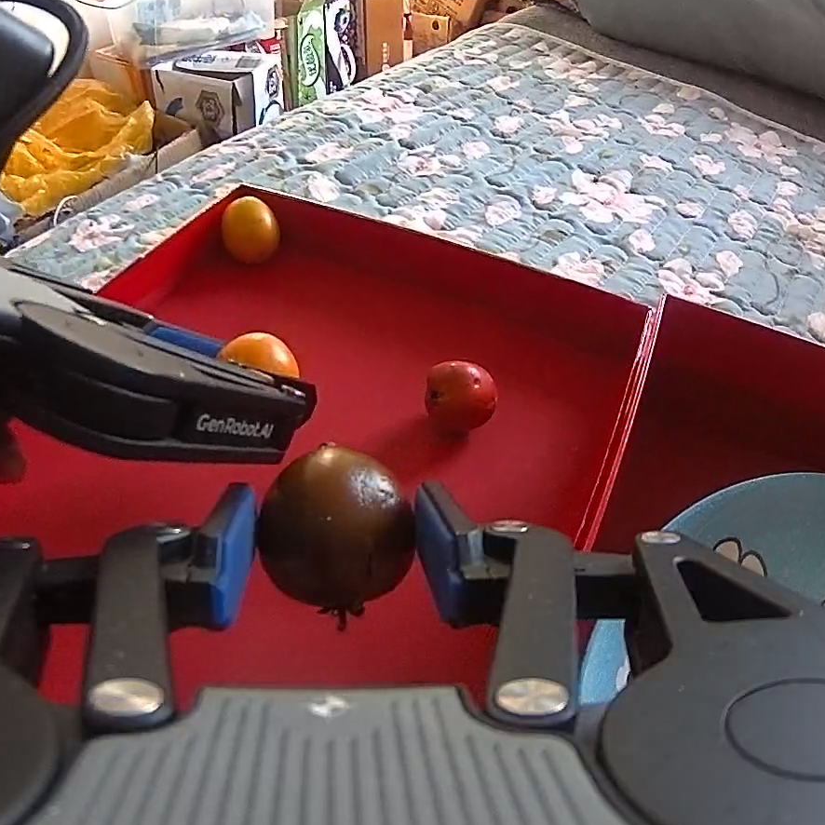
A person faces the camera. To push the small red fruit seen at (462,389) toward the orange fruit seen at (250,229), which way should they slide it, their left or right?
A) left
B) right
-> B
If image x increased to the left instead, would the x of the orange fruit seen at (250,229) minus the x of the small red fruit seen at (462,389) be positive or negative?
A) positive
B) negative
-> A
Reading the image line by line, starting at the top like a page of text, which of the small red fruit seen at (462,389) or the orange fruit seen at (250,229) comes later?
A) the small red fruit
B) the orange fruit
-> A
